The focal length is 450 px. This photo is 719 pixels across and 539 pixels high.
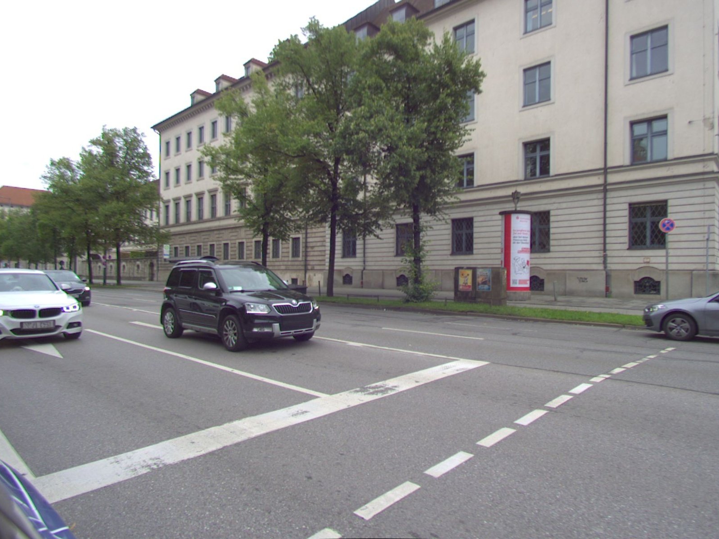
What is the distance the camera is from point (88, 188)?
41.5m

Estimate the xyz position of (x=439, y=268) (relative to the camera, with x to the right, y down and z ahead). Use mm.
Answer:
(5310, -55, 29323)

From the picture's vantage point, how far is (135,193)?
155 feet

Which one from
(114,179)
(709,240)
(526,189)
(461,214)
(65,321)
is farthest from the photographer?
(114,179)

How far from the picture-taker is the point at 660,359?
7407mm

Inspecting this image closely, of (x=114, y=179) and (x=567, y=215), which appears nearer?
(x=567, y=215)

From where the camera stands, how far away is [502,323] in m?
14.7

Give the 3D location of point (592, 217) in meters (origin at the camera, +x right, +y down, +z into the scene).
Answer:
(12.11, -2.63, 22.71)

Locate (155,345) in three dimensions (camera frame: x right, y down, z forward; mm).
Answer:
(-4129, 1492, 9271)

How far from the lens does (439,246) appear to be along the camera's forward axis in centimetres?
2933

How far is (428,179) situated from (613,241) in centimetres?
1106

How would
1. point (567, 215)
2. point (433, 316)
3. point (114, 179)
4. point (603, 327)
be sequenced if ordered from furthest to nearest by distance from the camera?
1. point (114, 179)
2. point (567, 215)
3. point (433, 316)
4. point (603, 327)

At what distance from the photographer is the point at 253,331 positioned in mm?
8288

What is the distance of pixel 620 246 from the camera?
2180 centimetres

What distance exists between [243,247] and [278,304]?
39.2 metres

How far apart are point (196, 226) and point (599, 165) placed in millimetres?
44088

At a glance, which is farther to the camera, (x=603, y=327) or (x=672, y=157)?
(x=672, y=157)

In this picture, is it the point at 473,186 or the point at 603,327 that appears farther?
the point at 473,186

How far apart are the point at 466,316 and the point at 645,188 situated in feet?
39.6

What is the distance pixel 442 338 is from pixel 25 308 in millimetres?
8567

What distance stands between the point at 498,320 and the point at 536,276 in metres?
10.6

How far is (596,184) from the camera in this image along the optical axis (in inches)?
893

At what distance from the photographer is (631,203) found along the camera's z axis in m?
21.5
